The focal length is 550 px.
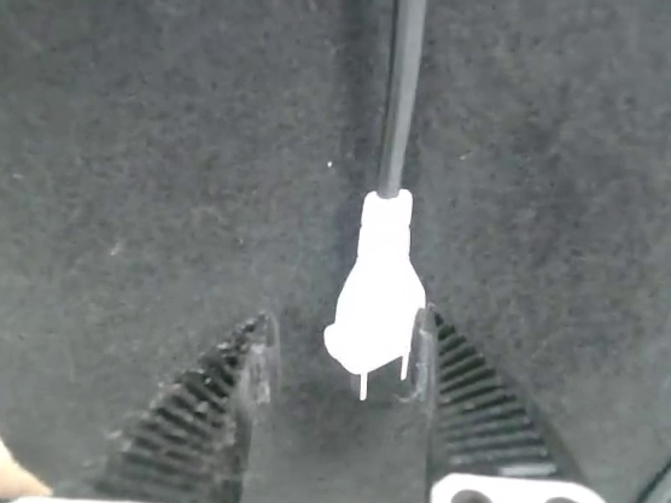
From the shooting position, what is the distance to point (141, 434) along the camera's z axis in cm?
8.8

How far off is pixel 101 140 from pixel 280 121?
0.118 ft

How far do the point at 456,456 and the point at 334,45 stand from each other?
7.5cm

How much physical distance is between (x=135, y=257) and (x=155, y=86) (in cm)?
3.8

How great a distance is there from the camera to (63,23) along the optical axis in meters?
0.10

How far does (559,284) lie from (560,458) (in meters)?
0.05

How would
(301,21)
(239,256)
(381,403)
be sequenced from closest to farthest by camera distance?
(301,21), (239,256), (381,403)

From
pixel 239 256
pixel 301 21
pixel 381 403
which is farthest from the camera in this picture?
pixel 381 403

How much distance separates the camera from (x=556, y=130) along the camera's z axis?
112mm

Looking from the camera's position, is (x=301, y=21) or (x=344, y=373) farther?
(x=344, y=373)

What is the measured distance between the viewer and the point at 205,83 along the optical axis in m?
0.10

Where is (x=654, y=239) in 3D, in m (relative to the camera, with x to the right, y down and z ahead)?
(0.071, -0.003, 0.125)

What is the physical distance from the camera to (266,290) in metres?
0.13

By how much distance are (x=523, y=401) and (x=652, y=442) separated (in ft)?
0.28

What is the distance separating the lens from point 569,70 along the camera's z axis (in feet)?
0.35

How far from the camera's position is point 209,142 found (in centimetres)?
11.0

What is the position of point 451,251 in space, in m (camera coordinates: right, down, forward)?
(0.026, 0.000, 0.124)

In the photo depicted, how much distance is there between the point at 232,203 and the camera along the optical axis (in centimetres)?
11.6

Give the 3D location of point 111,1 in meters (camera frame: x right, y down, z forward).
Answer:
(-0.040, -0.045, 0.098)

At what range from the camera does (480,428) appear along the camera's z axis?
9.0 centimetres

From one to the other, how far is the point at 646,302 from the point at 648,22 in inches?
2.49

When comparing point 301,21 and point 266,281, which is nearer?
point 301,21
